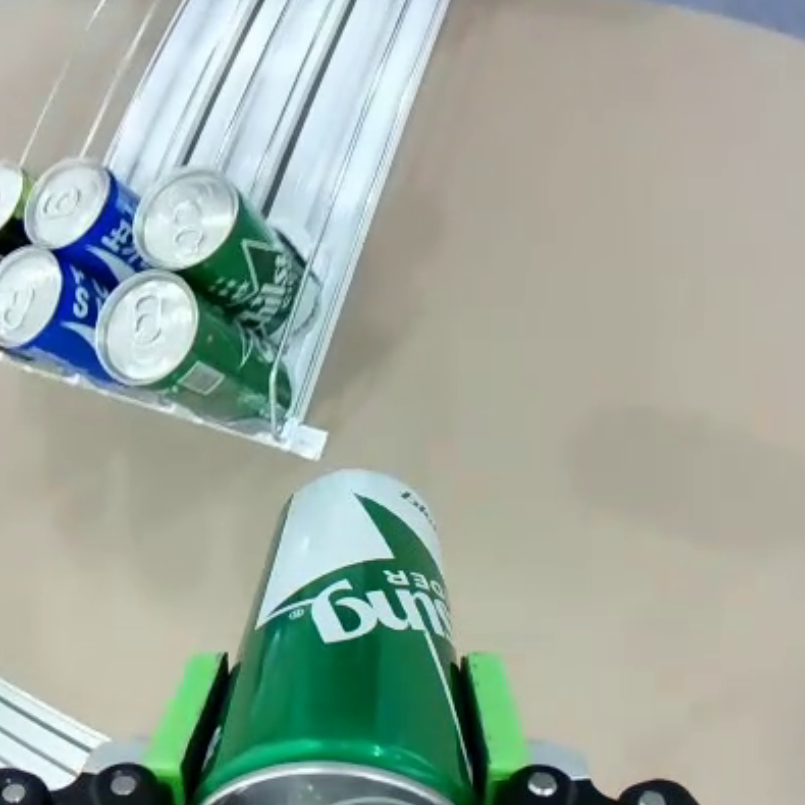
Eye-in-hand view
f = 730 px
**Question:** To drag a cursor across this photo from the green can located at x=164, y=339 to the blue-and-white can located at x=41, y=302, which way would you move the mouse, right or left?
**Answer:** Left.

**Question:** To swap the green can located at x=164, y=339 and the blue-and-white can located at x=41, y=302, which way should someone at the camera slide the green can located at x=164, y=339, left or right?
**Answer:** Left.

